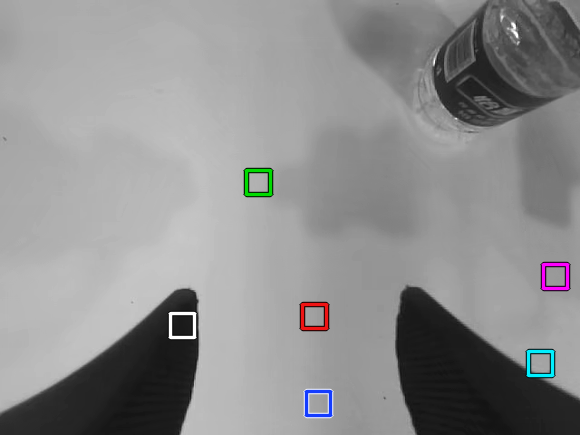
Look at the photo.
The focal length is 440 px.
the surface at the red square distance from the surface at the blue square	5 cm.
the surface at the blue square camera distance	26 cm.
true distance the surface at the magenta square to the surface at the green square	20 cm.
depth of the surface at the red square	27 cm.
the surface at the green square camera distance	27 cm.
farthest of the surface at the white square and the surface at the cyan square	The surface at the cyan square.
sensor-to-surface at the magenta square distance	29 cm.
